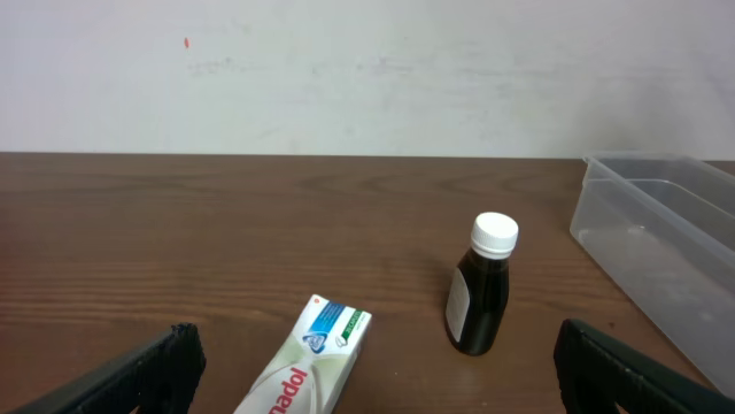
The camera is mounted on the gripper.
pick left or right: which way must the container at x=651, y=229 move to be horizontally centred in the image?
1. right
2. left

2.

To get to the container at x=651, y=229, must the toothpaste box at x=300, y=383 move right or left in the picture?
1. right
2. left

1.

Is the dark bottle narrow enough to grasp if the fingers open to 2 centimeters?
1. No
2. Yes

1.

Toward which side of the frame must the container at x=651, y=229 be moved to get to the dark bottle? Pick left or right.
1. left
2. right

1.

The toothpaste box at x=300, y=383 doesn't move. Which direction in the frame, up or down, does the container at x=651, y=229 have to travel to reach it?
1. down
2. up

1.

